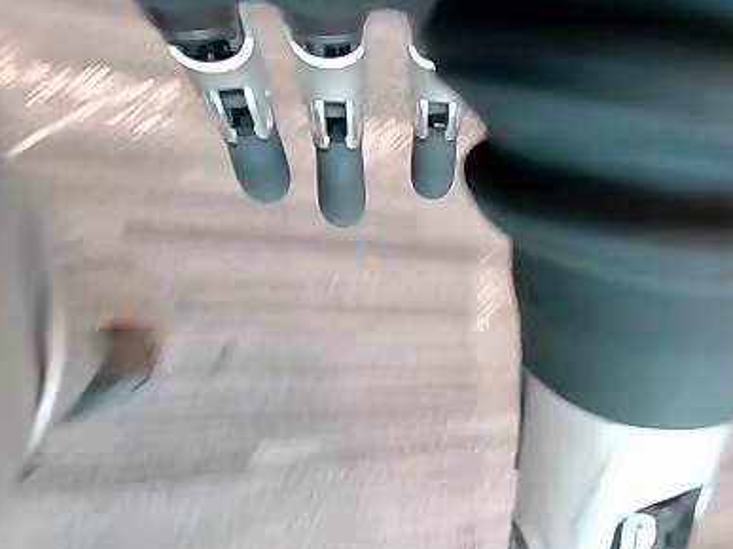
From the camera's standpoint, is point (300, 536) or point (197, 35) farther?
point (300, 536)

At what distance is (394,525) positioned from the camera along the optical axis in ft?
1.954

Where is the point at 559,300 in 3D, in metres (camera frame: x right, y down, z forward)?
(0.023, 0.003, 0.065)

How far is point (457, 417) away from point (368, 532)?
0.156 metres

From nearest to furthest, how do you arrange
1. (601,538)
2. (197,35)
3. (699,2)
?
(699,2)
(601,538)
(197,35)

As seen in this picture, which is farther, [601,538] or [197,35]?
[197,35]

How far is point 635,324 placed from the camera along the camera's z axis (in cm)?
6.1

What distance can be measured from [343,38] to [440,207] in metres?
0.530

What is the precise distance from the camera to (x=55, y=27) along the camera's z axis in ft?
1.817

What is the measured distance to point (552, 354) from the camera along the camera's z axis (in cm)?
6.9

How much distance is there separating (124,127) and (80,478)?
1.027ft

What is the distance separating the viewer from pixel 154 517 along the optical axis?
0.528m

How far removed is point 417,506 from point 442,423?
94mm

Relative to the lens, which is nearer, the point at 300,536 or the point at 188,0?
the point at 188,0

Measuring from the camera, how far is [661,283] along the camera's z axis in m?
0.057

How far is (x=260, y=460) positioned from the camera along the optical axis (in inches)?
22.14

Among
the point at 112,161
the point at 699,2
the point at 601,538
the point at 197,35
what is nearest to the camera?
the point at 699,2

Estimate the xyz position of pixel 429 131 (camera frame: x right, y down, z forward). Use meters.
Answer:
(0.016, -0.036, 0.148)

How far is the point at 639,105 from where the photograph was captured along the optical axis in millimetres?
50

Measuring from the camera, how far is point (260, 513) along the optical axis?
0.556 meters

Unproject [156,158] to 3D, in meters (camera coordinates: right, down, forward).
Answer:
(-0.192, -0.107, 0.566)
